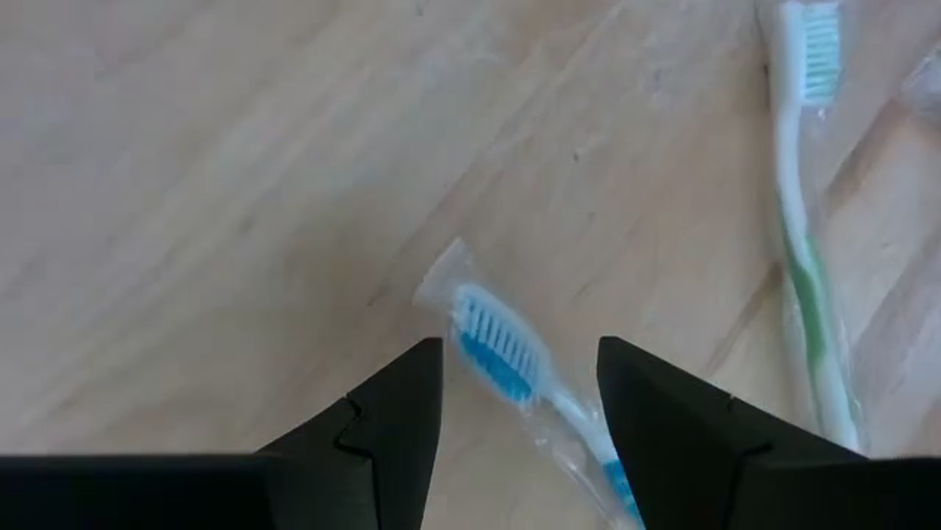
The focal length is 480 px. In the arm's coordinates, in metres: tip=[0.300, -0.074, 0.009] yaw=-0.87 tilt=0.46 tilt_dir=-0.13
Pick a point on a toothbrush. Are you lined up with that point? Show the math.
Toothbrush: pixel (804, 46)
Where the gripper would land: (498, 343)
Error right in the image ≈ 0.090 m
Error up in the image ≈ 0.081 m
Image right, in the arm's axes = (cos(yaw), sin(yaw)) = (cos(-0.87), sin(-0.87)) = (0.645, -0.764)
Image up, in the arm's axes = (-sin(yaw), cos(yaw)) = (0.764, 0.645)
Move = error right * image right + error up * image up = 0.090 * (0.645, -0.764) + 0.081 * (0.764, 0.645) = (0.120, -0.017) m
Goal = tip + move = (0.300, -0.074) + (0.120, -0.017) = (0.420, -0.091) m
Length of the move = sqrt(0.120^2 + (-0.017)^2) = 0.121 m
Lined up (within 0.02 m)? 0.121 >= 0.02, so no
